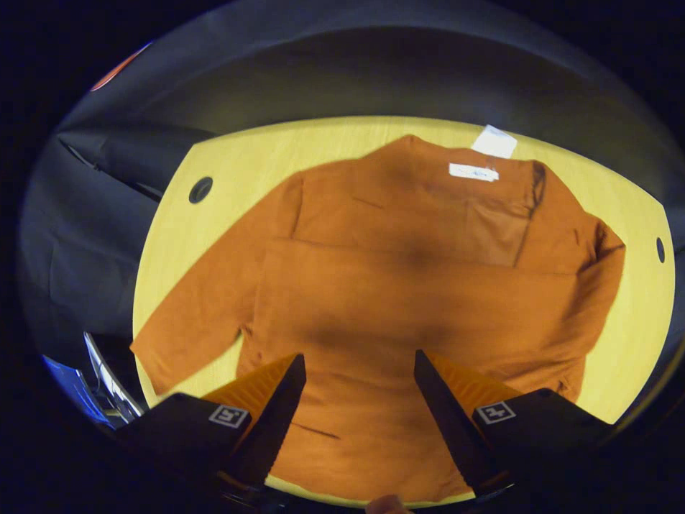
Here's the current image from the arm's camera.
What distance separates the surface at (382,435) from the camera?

0.173 meters

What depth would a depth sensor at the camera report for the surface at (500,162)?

0.213 meters

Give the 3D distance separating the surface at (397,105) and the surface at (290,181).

0.186 meters

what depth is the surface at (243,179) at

0.307 meters

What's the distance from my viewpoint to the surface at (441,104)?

0.216 meters

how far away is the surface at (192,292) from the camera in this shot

0.289 meters

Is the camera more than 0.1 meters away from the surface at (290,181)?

Yes

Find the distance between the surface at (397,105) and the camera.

0.239 meters

